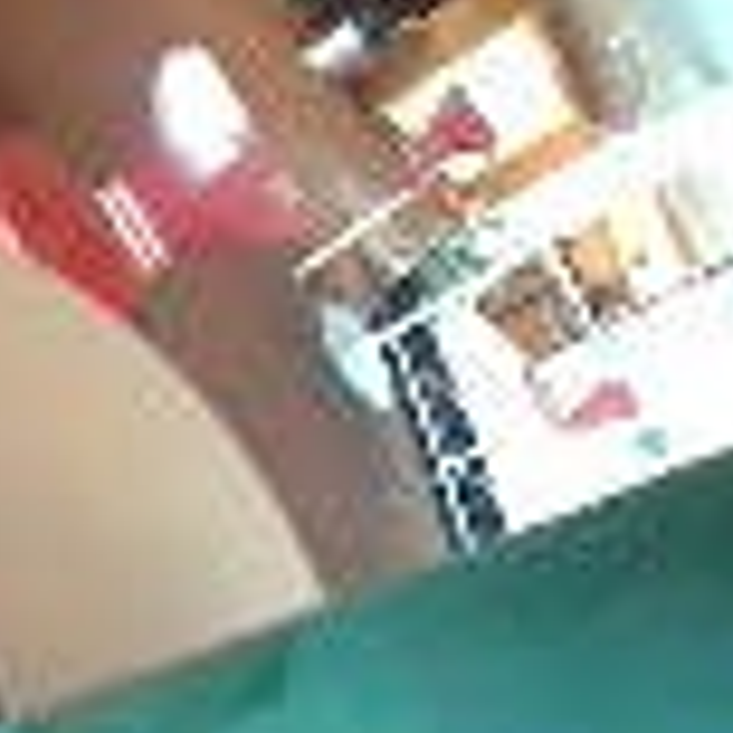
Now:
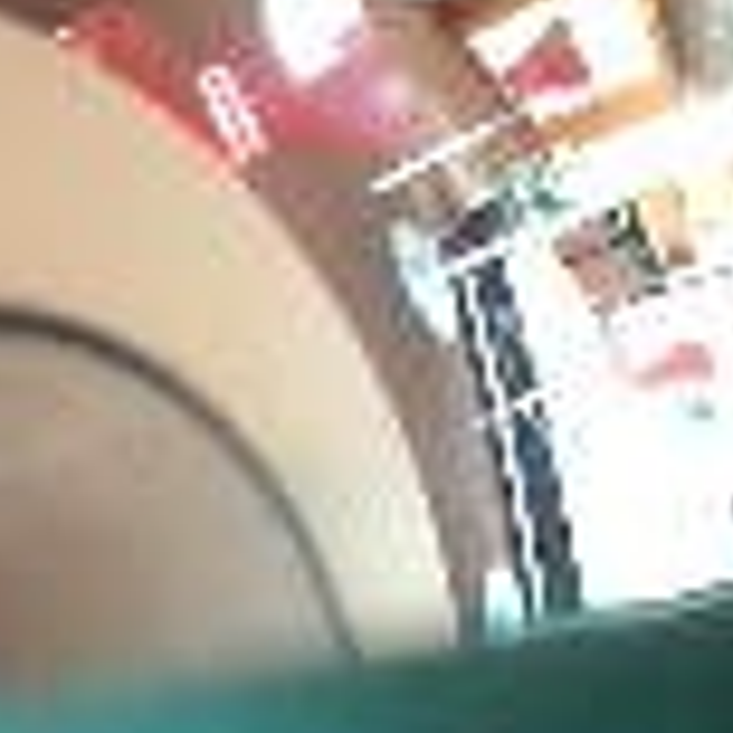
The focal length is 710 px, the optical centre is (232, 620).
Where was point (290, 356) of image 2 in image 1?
[162, 463]
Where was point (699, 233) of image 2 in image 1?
[623, 270]
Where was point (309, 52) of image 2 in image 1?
[213, 152]
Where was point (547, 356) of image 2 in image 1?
[481, 412]
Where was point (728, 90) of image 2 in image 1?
[636, 125]
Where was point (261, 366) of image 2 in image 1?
[133, 475]
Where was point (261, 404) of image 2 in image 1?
[135, 509]
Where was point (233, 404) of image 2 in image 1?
[106, 513]
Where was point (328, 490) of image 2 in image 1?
[206, 577]
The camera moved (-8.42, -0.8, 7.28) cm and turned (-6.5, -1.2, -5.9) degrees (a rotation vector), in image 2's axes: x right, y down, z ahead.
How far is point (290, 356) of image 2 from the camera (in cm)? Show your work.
Match in image 1: (162, 463)
Lens distortion: too large to triangulate
Depth: about 59.6 cm
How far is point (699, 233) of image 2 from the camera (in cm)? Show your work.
Match in image 1: (623, 270)
Lens distortion: too large to triangulate
Depth: about 448.6 cm
